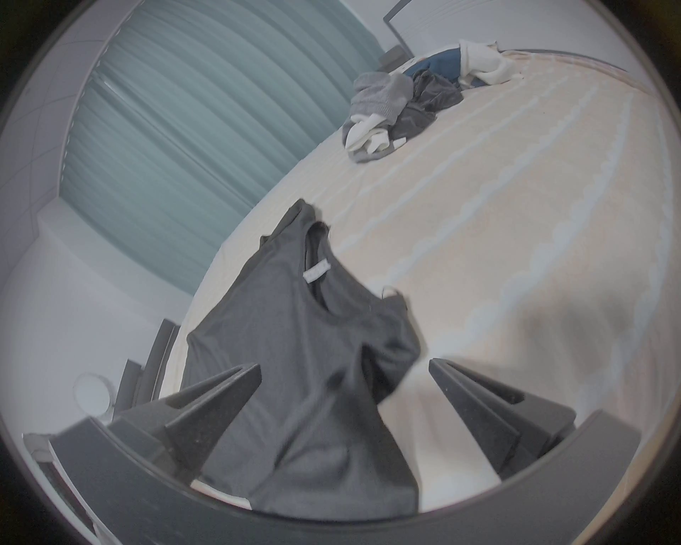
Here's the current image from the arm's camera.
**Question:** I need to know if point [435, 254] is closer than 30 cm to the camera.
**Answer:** yes

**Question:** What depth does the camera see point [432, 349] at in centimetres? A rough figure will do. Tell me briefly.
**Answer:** 10 cm, roughly.

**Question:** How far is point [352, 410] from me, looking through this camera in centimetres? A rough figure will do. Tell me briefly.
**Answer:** Depth: 10 cm.

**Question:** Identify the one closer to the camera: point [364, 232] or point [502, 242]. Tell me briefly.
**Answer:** Point [502, 242].

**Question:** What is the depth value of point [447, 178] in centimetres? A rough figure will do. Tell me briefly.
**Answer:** Maybe 17 cm.

